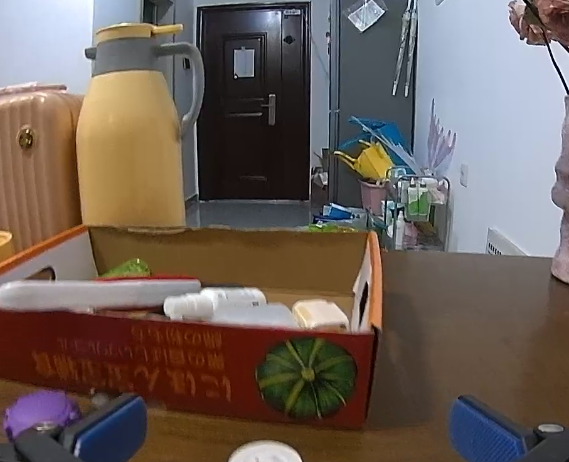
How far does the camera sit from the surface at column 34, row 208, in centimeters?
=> Around 54.4 centimeters.
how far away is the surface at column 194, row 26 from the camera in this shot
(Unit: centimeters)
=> About 449.4 centimeters.
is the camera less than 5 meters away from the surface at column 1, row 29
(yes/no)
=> yes
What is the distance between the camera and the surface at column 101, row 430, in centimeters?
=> Looks like 9.7 centimeters.
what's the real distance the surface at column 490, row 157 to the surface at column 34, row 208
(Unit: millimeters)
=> roughly 1437 millimeters
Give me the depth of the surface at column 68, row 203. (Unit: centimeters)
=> Roughly 55.9 centimeters from the viewpoint.
